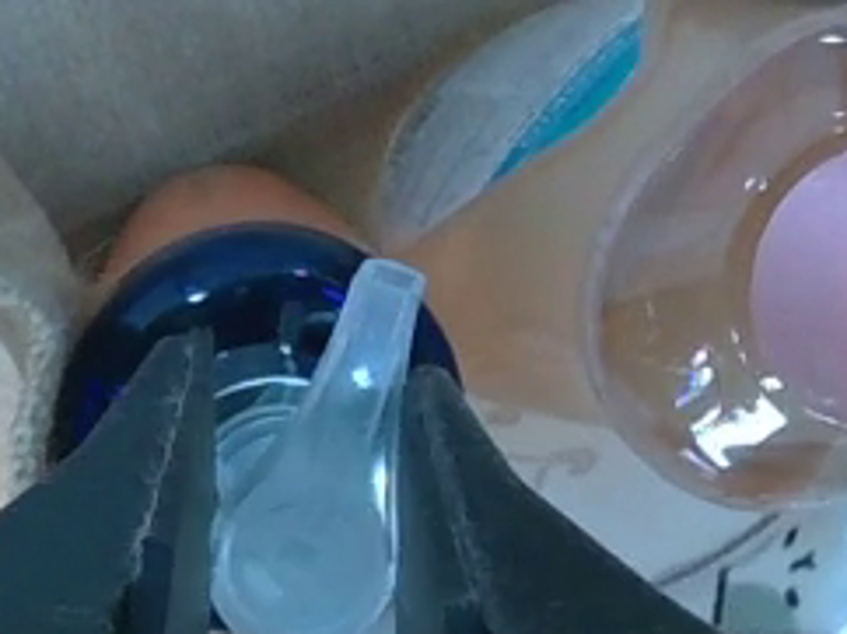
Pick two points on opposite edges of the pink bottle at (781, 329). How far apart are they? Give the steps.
Real size ≈ 5.7 cm
Edges: (754, 505), (831, 10)
Size in the image = √((831 − 754)² + (505 − 10)²) = 501 px
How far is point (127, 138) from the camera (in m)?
0.308
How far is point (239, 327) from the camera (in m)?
0.167
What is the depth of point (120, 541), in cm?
9.1
